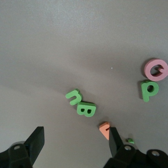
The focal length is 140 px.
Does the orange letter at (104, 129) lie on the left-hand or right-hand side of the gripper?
Right.
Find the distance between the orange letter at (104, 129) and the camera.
0.246 m.
